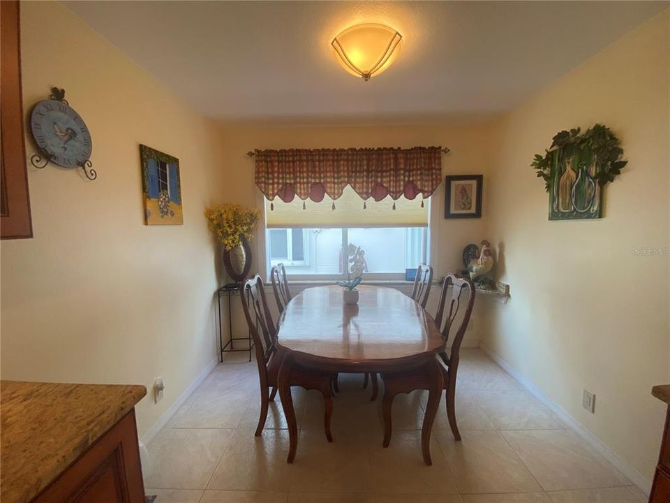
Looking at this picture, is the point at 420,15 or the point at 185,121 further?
the point at 185,121

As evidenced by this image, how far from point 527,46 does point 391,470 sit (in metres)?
2.55

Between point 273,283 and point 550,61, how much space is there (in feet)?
8.26

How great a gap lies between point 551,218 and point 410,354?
158 cm

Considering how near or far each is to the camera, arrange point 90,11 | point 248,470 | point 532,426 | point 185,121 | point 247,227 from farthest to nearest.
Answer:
point 247,227
point 185,121
point 532,426
point 248,470
point 90,11

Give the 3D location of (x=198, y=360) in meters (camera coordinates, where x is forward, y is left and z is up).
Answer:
(2.57, 1.23, -0.98)

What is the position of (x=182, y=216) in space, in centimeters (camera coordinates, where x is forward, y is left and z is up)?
(230, 123, 28)

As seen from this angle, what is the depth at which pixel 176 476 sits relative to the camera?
5.27 feet

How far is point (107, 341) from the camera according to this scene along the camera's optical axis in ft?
5.08

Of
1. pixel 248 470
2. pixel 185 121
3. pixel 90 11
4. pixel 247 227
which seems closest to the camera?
pixel 90 11

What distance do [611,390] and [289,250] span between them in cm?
290

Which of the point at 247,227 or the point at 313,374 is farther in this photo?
the point at 247,227

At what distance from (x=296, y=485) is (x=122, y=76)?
8.25 ft

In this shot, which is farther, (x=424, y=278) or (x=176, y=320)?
(x=424, y=278)

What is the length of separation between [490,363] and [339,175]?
248cm

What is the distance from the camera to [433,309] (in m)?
3.25

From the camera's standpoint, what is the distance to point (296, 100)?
236cm

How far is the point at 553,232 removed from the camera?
83.0 inches

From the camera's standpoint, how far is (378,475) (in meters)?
1.59

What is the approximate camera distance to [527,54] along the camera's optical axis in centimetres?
173

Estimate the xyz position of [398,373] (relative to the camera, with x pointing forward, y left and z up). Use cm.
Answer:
(170, -38, -73)

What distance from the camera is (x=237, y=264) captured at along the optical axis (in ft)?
9.61

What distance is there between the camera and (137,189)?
1797 mm
